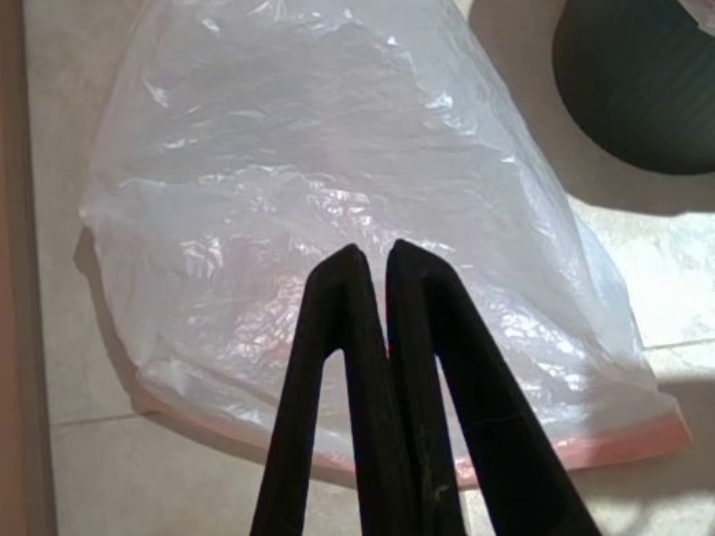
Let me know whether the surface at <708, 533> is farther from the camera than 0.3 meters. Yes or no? Yes.
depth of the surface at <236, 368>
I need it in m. I'd estimate 0.536 meters.
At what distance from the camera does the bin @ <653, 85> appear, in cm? It's about 62.6 centimeters away.
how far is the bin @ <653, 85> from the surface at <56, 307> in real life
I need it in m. 0.459 meters or so.
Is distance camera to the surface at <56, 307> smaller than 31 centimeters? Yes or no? No.
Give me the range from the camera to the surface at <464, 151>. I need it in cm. Its depth is about 57.7 centimeters.
